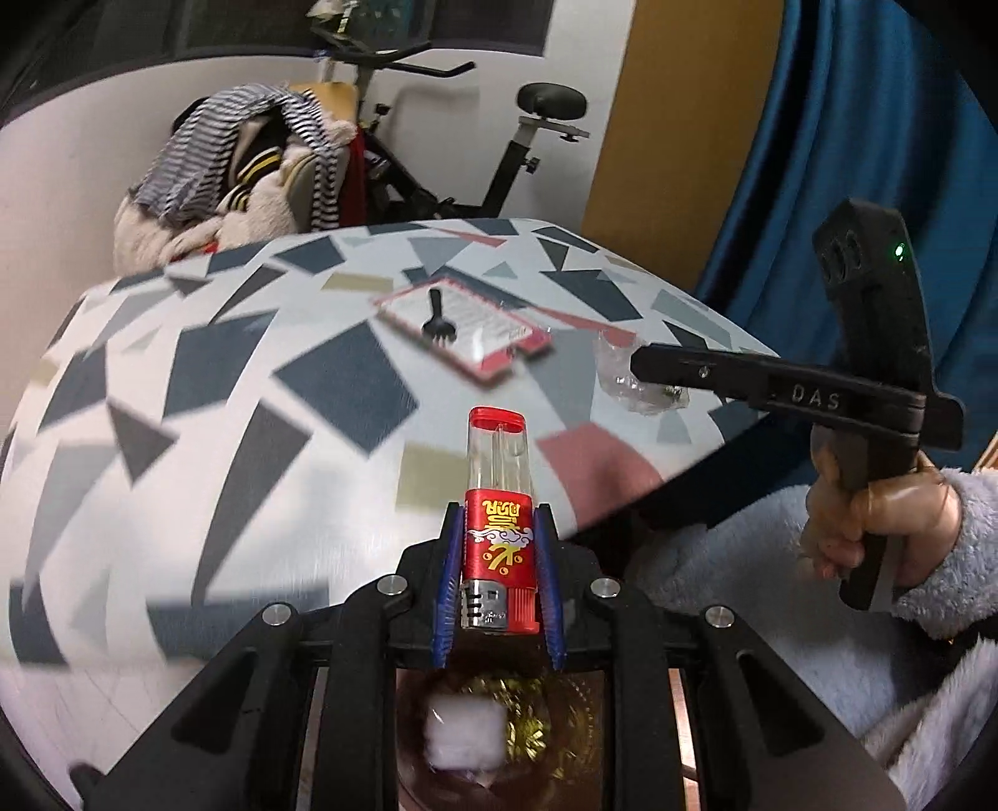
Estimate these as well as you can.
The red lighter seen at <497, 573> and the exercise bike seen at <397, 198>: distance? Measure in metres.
Just about 1.310 metres.

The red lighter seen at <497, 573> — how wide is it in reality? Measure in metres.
Around 0.020 metres, I'd say.

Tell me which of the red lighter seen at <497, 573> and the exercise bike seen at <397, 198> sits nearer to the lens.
The closer one is the red lighter.

